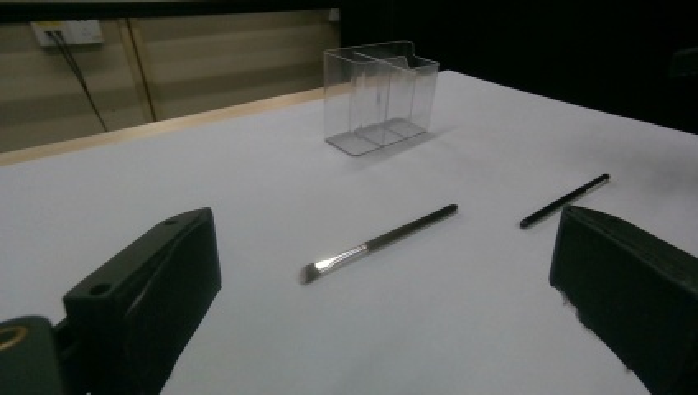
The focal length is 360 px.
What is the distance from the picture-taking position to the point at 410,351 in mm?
198

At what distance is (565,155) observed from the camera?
0.416m

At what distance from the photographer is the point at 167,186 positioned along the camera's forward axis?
328 mm

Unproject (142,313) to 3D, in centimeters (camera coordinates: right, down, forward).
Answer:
(-3.5, 2.0, 6.0)

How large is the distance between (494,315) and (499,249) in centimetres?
6.7

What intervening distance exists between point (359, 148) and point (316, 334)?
228 mm

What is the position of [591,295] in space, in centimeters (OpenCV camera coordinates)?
(5.2, 2.1, 7.6)

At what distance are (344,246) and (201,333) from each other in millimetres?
113

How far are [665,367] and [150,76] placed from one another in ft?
5.152

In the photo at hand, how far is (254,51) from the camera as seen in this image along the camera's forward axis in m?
1.540

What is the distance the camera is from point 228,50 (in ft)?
4.811

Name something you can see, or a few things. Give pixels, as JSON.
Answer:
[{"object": "clear plastic organiser", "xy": [379, 97]}]

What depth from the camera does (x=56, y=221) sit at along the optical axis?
0.918 feet

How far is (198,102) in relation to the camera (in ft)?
4.869

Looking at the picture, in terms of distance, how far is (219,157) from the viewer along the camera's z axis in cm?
37.8

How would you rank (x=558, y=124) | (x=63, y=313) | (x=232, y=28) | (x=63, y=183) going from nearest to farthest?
(x=63, y=313) < (x=63, y=183) < (x=558, y=124) < (x=232, y=28)

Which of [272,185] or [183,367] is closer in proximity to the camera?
[183,367]

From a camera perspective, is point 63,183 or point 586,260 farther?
point 63,183
